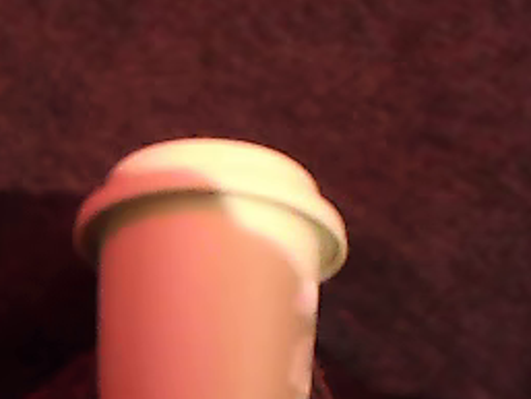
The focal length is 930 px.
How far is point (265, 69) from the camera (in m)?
0.167
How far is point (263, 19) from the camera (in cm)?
17.5
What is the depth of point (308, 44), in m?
0.170
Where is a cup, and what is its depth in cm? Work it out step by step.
Position in the image: (211, 238)
Opposite edges: (100, 335), (315, 335)
Apparent span = 315 - 100 = 215 px
True span ≈ 2.6 cm
Distance from the camera = focal length · true span / apparent span = 930 · 2.6 / 215 = 11.2 cm
